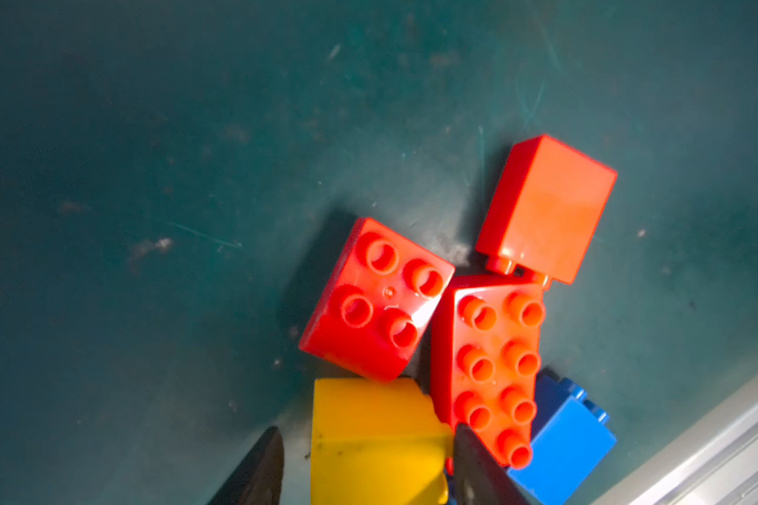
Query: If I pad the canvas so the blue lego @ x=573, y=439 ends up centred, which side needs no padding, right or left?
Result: left
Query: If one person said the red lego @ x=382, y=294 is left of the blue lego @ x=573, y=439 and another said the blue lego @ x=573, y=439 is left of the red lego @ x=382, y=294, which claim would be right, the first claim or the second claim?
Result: the first claim
